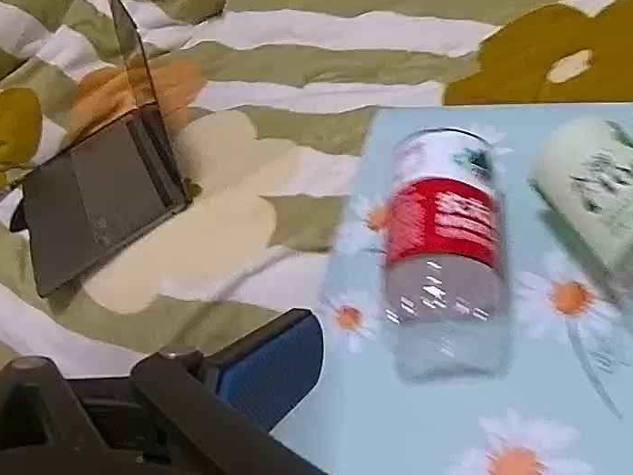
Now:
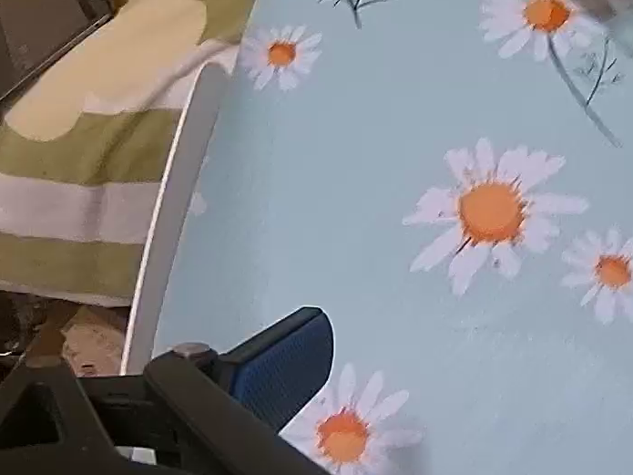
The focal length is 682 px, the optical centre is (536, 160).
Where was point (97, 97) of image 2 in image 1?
[173, 282]
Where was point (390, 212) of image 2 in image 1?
[436, 466]
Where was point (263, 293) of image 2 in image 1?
out of view
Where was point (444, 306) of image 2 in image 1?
out of view
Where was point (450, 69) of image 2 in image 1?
[488, 346]
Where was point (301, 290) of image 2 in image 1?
out of view
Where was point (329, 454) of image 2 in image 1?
out of view
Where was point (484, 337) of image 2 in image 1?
out of view
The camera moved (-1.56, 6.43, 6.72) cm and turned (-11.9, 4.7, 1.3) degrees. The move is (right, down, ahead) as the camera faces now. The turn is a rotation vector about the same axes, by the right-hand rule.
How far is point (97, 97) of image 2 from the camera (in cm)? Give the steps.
Match in image 1: (173, 282)
Lens distortion: too large to triangulate
Estimated depth ≈ 52.3 cm
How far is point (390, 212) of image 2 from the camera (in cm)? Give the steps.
Match in image 1: (436, 466)
Lens distortion: too large to triangulate
Estimated depth ≈ 25.6 cm
